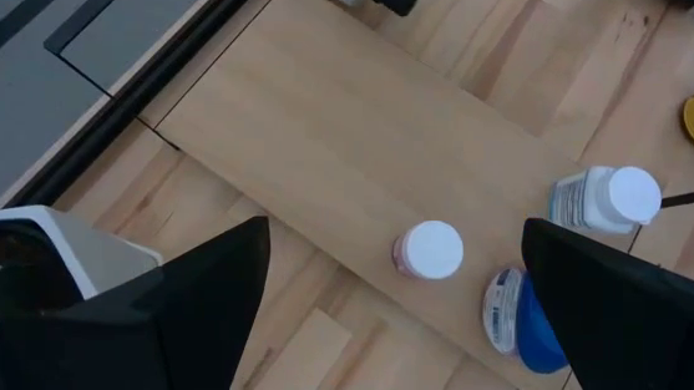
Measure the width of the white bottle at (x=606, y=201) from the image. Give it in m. 0.048m
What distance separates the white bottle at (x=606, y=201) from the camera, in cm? 28.2cm
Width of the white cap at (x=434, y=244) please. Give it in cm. 3.9cm
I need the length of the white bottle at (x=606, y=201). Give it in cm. 8.3cm
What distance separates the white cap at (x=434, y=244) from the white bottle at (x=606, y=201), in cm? 12.8cm
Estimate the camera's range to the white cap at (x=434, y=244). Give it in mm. 265mm
